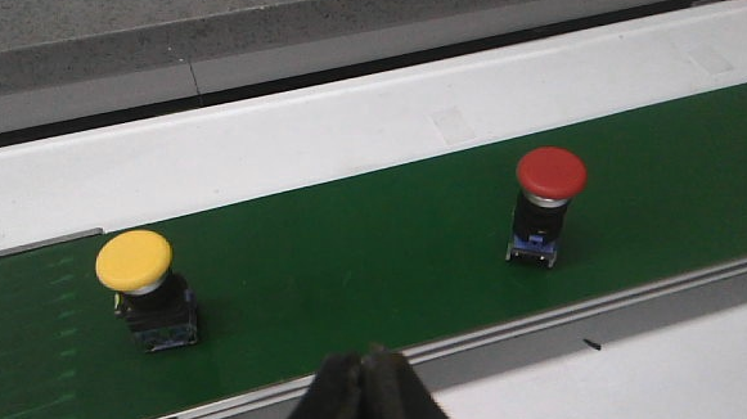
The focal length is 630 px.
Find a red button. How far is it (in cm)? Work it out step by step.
Location: (550, 172)
Edge pixels: (517, 172), (586, 172)
Size in the image = 586 − 517 = 69 px
Actual size ≈ 3.6 cm
Depth = focal length × actual size ÷ size in the image = 630 × 3.6 ÷ 69 = 32.9 cm
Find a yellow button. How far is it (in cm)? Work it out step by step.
Location: (134, 260)
Edge pixels: (97, 260), (170, 260)
Size in the image = 170 − 97 = 73 px
Actual size ≈ 3.7 cm
Depth = focal length × actual size ÷ size in the image = 630 × 3.7 ÷ 73 = 31.9 cm
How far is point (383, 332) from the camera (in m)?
0.378
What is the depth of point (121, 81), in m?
0.576
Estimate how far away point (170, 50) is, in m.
0.561
